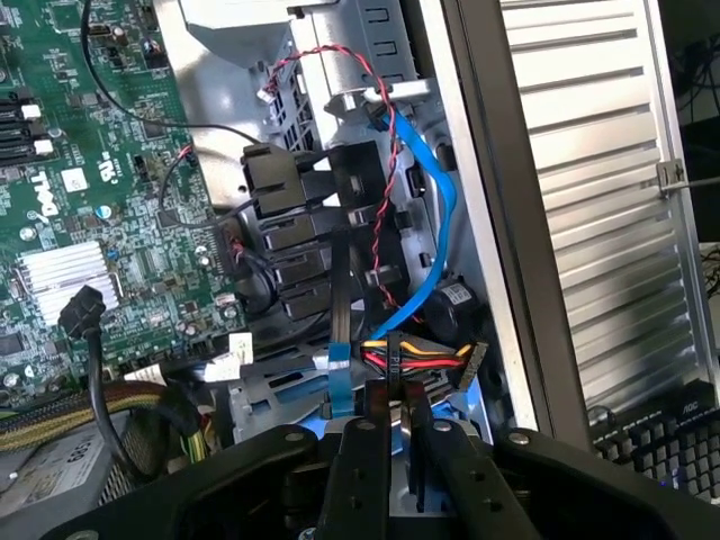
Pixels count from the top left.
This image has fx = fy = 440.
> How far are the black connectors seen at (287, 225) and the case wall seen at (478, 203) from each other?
10.7 cm
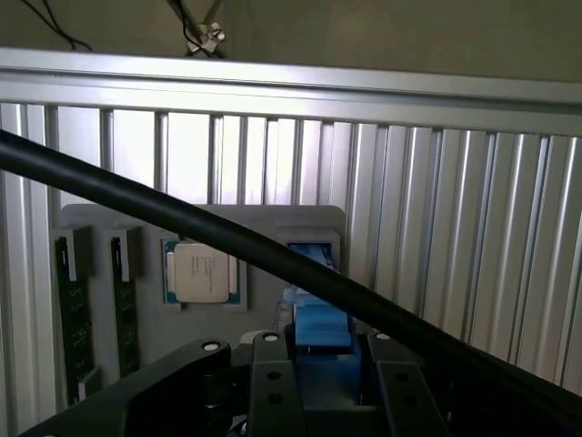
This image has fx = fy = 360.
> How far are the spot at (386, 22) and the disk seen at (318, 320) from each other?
115.1 cm
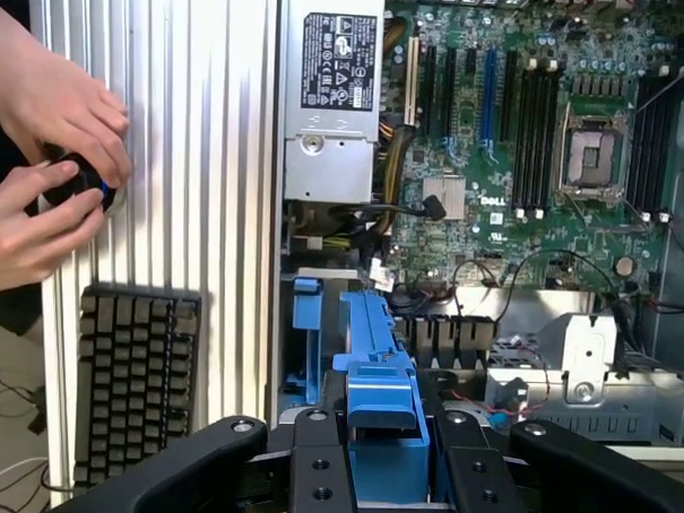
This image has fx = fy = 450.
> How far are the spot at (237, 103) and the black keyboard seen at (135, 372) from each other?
30.9 cm
